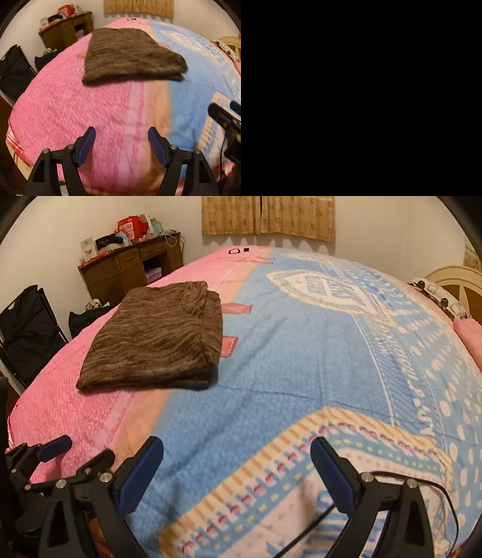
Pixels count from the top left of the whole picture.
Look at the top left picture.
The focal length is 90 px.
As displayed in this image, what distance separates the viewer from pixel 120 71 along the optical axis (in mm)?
135

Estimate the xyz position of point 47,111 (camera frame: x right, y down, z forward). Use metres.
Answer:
(-0.127, 0.012, 0.121)

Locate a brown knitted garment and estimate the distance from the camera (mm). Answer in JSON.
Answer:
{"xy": [129, 55], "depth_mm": 149}

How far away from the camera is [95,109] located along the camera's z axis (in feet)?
0.401

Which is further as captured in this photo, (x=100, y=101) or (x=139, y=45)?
(x=139, y=45)

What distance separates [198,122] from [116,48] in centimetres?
19.5

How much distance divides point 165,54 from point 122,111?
0.450 feet

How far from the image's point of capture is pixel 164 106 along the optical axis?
12.2 centimetres

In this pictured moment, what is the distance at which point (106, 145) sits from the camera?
0.326 feet

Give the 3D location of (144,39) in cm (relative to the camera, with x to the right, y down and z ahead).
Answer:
(5.8, -16.9, 19.1)

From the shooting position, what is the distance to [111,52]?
0.150 metres

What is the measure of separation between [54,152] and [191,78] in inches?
10.02

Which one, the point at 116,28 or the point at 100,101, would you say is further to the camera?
the point at 116,28

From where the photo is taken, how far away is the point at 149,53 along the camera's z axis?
15.4 cm

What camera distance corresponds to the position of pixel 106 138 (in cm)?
10.3

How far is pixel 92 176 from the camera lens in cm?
8.0

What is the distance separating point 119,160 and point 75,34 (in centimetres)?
178.8

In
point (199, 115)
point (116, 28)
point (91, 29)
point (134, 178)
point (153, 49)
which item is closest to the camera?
point (134, 178)
